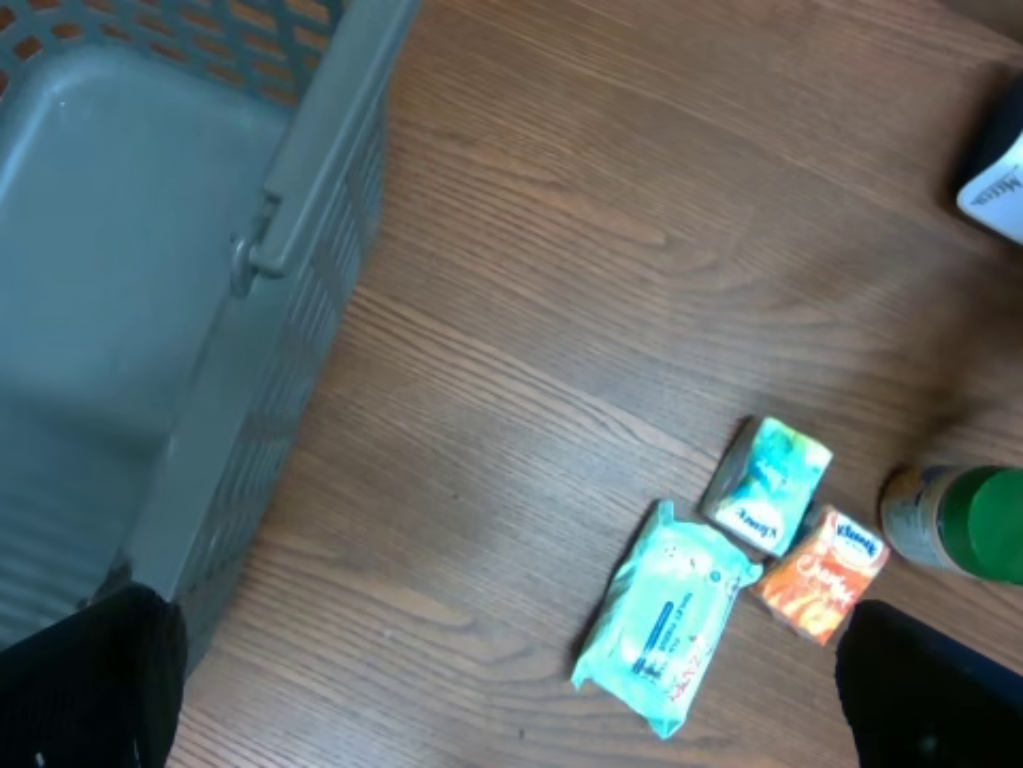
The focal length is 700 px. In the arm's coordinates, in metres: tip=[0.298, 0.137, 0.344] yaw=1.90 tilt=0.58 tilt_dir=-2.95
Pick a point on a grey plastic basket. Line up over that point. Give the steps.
Grey plastic basket: pixel (103, 158)
Where the gripper would land: (455, 504)
Offset right in the picture: about -0.221 m
Offset up in the picture: about 0.211 m
Picture right, in the arm's axes = (cos(yaw), sin(yaw)) = (cos(1.90), sin(1.90)) = (-0.323, 0.946)
Picture up, in the arm's axes = (-sin(yaw), cos(yaw)) = (-0.946, -0.323)
Move = offset right * picture right + offset up * picture up = -0.221 * (-0.323, 0.946) + 0.211 * (-0.946, -0.323) = (-0.128, -0.277) m
New position = tip + move = (0.298, 0.137) + (-0.128, -0.277) = (0.170, -0.140) m
Distance to move = sqrt((-0.128)^2 + (-0.277)^2) = 0.305 m
Lined up before the move (within 0.02 m)? 0.305 >= 0.02, so no
